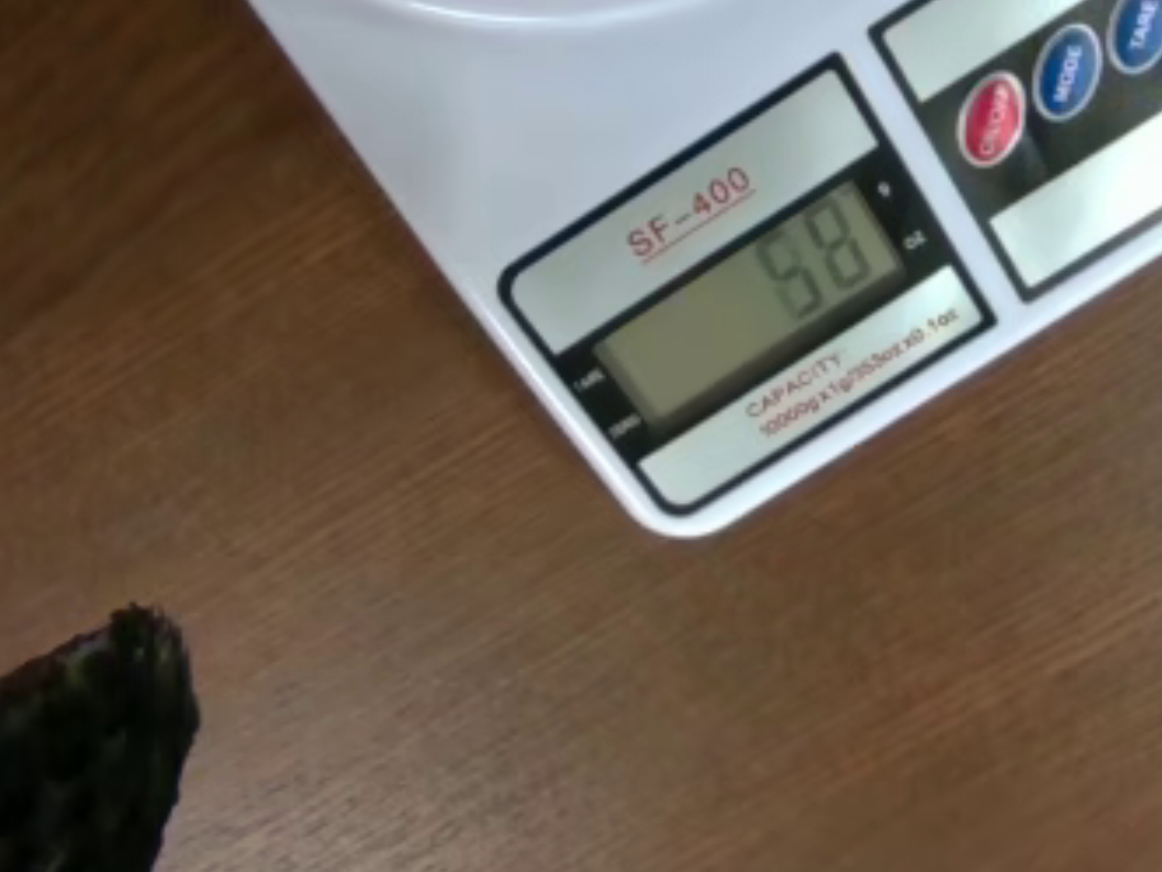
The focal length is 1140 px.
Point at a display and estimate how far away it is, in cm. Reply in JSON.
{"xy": [778, 292], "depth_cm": 19.5}
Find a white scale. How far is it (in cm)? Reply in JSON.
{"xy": [785, 152], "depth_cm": 18.8}
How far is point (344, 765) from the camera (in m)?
0.23
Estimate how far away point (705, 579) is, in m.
0.23
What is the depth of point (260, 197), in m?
0.21
